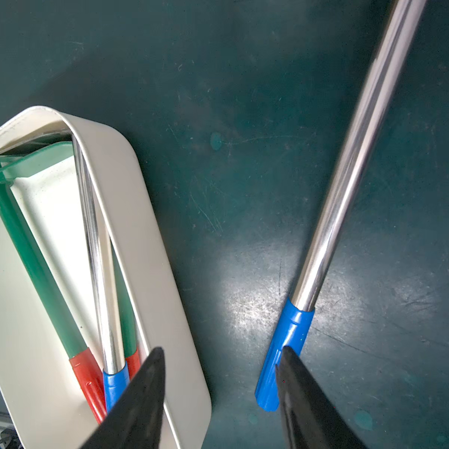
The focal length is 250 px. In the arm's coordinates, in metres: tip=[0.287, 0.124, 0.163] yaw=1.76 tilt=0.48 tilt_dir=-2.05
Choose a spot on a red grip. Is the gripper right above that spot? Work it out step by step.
Red grip: pixel (88, 373)
Where the gripper would land: (277, 251)
Offset right in the image ≈ -0.223 m
Offset up in the image ≈ -0.167 m
Image right, in the arm's axes = (cos(yaw), sin(yaw)) = (cos(1.76), sin(1.76)) = (-0.188, 0.982)
Image up, in the arm's axes = (-sin(yaw), cos(yaw)) = (-0.982, -0.188)
Move = offset right * image right + offset up * image up = -0.223 * (-0.188, 0.982) + (-0.167) * (-0.982, -0.188) = (0.206, -0.188) m
New position = tip + move = (0.287, 0.124) + (0.206, -0.188) = (0.493, -0.064) m
Distance to move = sqrt(0.206^2 + (-0.188)^2) = 0.279 m
Lined up (within 0.02 m)? 0.279 >= 0.02, so no
